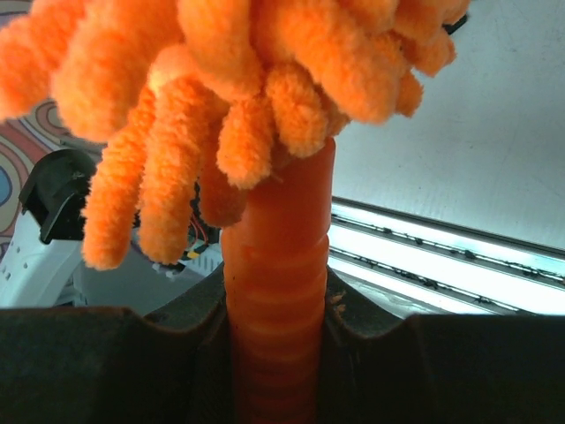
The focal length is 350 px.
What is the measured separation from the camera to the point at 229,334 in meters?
0.09

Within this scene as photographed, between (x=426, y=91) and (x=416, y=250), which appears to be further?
(x=416, y=250)

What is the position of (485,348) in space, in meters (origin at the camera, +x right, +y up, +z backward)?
(0.020, -0.013, -0.033)

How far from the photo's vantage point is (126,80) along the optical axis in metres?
0.05

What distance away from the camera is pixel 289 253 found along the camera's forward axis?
0.08 m

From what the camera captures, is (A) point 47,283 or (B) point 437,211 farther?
(A) point 47,283

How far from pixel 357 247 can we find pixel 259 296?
229 mm

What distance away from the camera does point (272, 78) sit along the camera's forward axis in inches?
2.27

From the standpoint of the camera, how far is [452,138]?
0.24m

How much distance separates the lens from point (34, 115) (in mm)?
575

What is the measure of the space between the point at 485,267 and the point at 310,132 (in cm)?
23.4

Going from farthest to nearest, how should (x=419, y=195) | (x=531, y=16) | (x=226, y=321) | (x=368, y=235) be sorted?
(x=368, y=235) → (x=419, y=195) → (x=531, y=16) → (x=226, y=321)

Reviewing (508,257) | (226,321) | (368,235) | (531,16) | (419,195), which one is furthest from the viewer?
(368,235)

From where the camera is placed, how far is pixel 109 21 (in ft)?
0.16

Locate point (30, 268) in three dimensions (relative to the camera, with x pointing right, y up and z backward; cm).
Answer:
(-24.1, -5.1, -33.2)

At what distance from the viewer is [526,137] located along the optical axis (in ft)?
0.71

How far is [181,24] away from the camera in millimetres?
52

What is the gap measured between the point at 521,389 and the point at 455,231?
0.795ft

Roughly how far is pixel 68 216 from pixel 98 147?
0.846ft

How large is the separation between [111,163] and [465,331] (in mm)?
61

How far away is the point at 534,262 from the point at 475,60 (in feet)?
0.45

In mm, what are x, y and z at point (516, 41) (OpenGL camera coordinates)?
(143, 107, -212)

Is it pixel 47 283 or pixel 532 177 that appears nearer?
pixel 532 177
